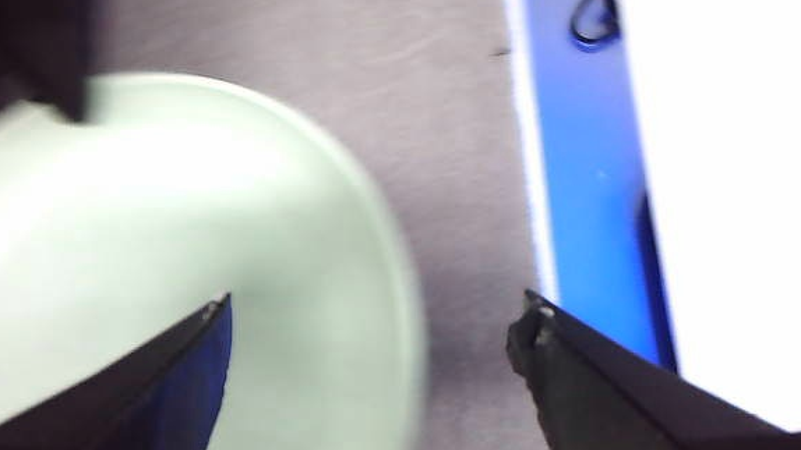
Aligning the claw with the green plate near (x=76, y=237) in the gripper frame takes 11.3 cm left and 3.0 cm down.
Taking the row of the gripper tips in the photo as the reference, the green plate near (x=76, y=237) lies above it.
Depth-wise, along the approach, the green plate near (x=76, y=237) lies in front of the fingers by 10.3 cm.
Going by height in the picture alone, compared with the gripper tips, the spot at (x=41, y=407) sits lower.
